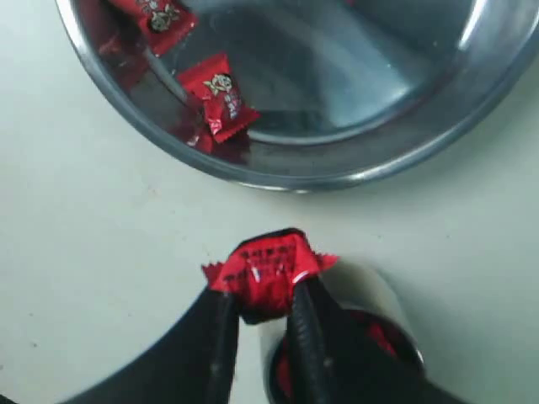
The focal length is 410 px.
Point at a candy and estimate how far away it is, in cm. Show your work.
Position in the image: (268, 271)
Endpoints: (235, 300), (301, 231)
Span in the image = sqrt((301 - 235)**2 + (300 - 231)**2) = 95 px
Physical span ~ 2.3 cm
Distance from the camera = focal length * physical span / span in the image = 410 * 2.3 / 95 = 9.9 cm
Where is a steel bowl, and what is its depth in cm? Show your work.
Position in the image: (338, 172)
Endpoints: (104, 95), (505, 95)
Span in the image = 505 - 104 = 401 px
Physical span ~ 18.6 cm
Distance from the camera = focal length * physical span / span in the image = 410 * 18.6 / 401 = 19.0 cm
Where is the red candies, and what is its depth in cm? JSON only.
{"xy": [221, 93], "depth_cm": 21.4}
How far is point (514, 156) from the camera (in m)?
0.226
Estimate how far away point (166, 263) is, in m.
0.241
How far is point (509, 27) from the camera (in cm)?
19.6
